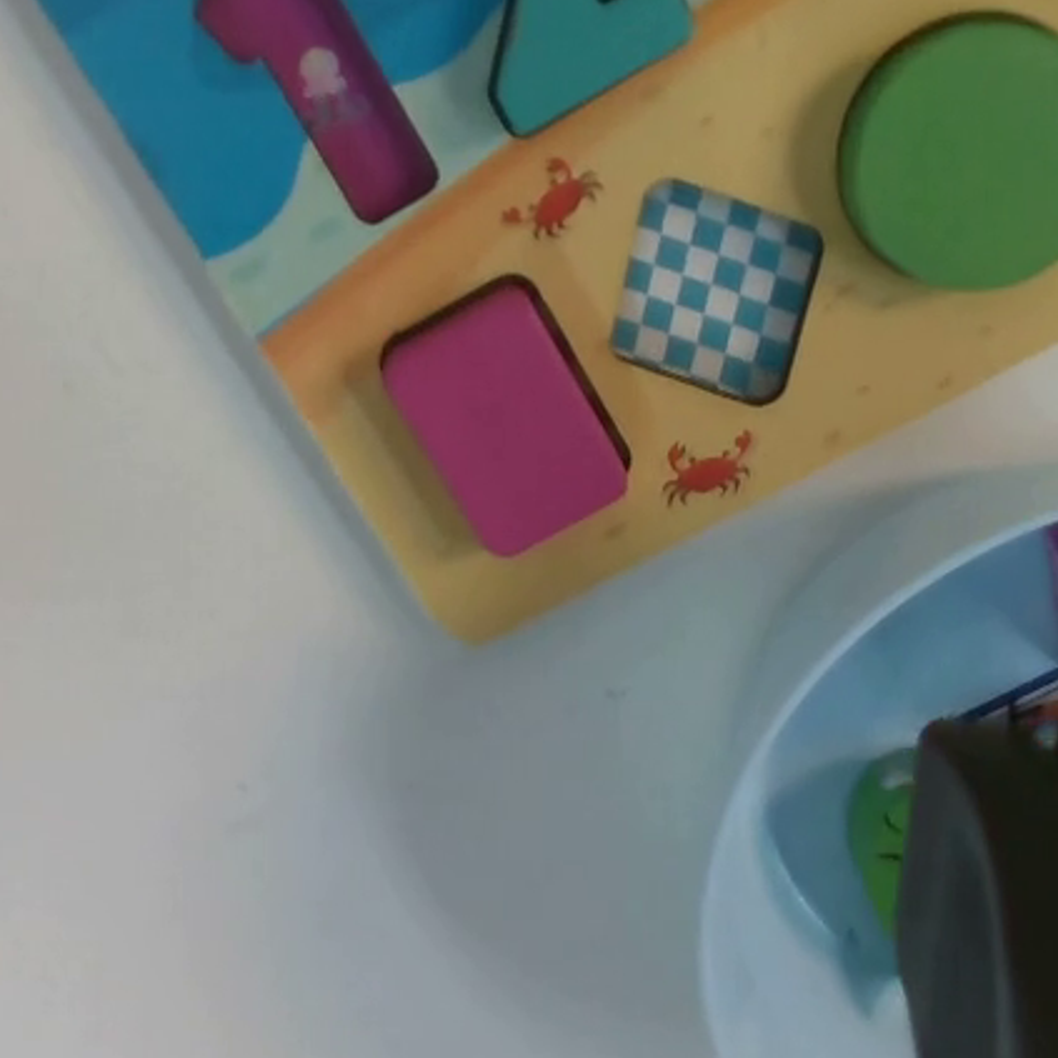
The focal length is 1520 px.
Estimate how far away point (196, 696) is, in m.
0.226
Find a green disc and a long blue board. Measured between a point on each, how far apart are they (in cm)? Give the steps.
Green disc: at (979, 143), depth ~ 19.0 cm
Long blue board: at (764, 176), depth ~ 19.8 cm
Difference in the image plane ~ 2.5 cm
Depth difference = 19.8 - 19.0 = 0.8 cm
Total distance = sqrt(difference in the image plane**2 + depth difference**2) = sqrt(2.5**2 + 0.8**2) = 2.6 cm
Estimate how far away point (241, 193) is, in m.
0.199
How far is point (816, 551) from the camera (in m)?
0.218
